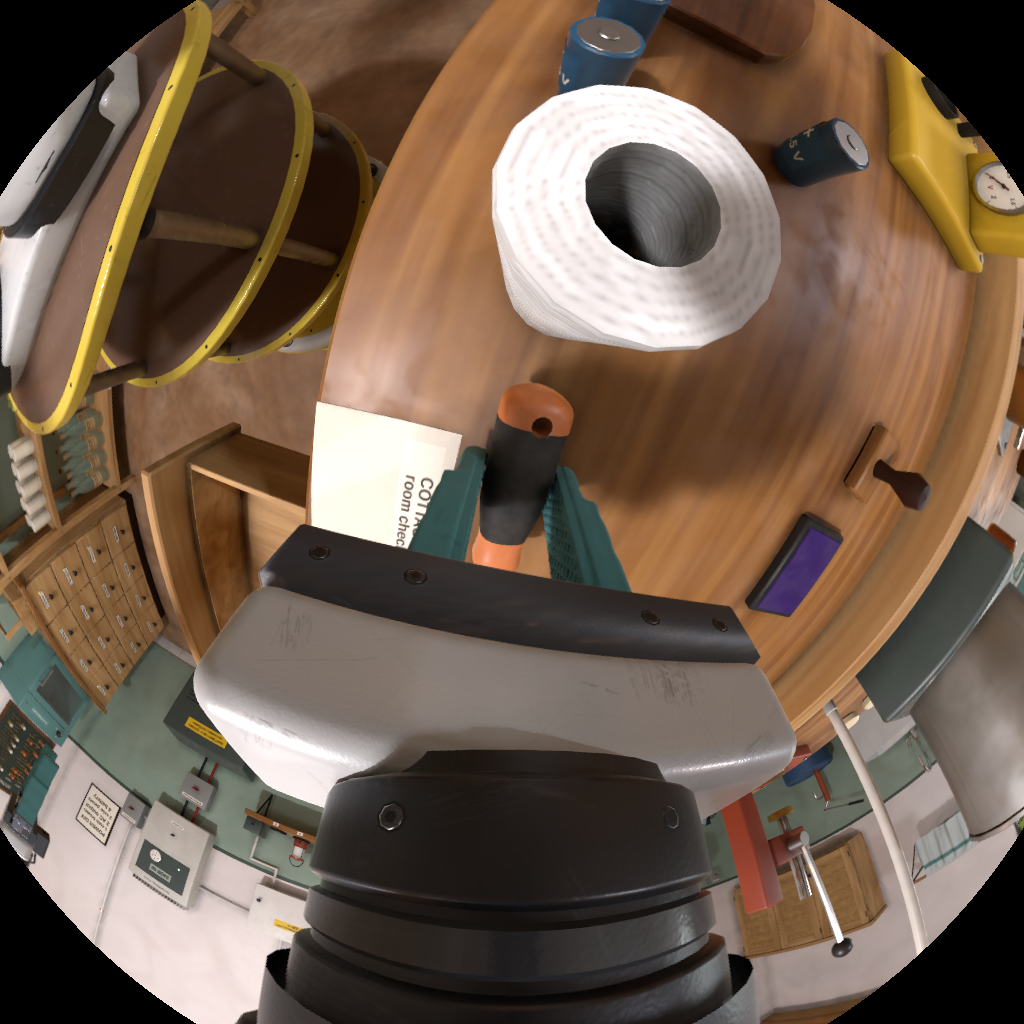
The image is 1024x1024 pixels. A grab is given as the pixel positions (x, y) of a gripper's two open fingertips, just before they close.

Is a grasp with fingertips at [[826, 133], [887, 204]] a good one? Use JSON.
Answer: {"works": false, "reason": "slips"}

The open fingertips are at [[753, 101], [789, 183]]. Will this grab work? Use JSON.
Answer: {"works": false, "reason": "misses"}

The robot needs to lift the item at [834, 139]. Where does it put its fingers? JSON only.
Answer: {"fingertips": [[791, 116], [841, 194]]}

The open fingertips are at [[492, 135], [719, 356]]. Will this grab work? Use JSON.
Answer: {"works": true}

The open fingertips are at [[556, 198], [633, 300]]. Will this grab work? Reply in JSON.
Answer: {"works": false, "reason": "too_narrow"}

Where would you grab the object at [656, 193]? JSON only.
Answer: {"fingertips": [[497, 145], [712, 346]]}

